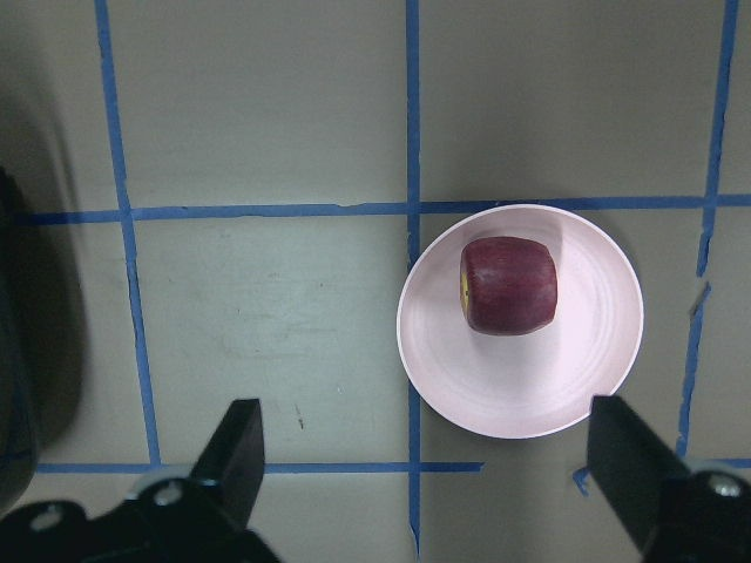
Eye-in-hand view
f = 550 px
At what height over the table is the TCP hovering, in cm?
30.7 centimeters

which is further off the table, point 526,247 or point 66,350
point 526,247

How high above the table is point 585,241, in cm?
1.8 centimeters

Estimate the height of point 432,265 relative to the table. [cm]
1.6 centimeters

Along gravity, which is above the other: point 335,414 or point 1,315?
point 1,315

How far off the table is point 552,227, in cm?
1.5 centimeters

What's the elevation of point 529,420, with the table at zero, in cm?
1.6 centimeters

